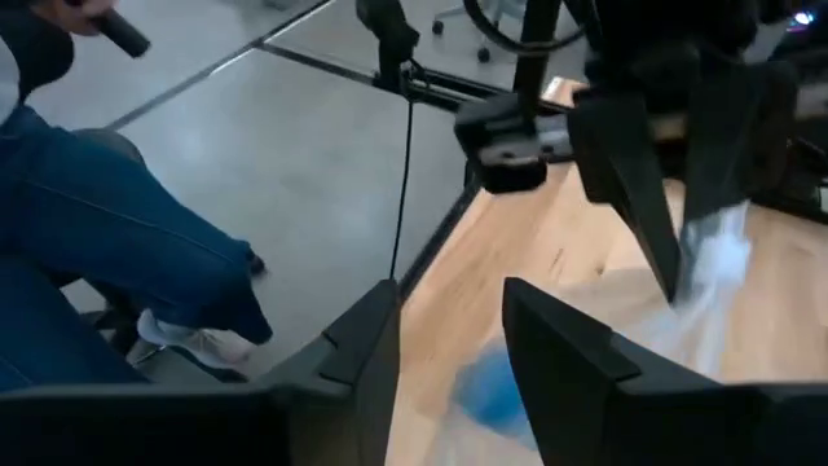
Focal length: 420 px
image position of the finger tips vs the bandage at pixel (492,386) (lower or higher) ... higher
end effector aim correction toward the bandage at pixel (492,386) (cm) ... 7.0 to the right / 23.8 down
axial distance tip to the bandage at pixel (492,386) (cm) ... 24.2
